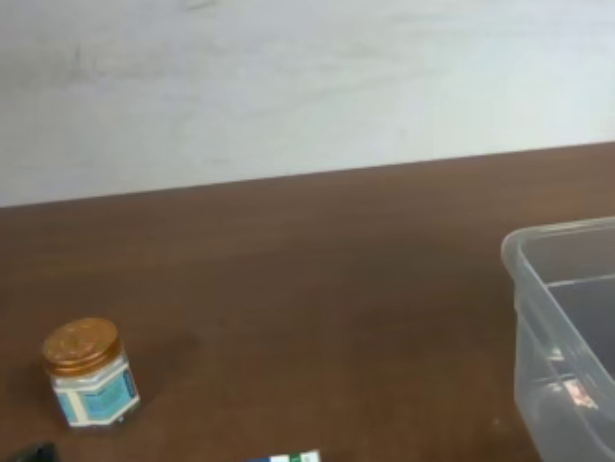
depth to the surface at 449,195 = 55.9 cm.
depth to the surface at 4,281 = 50.6 cm.
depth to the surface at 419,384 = 34.5 cm.
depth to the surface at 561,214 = 50.7 cm.
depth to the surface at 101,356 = 33.0 cm.
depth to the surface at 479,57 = 60.0 cm.
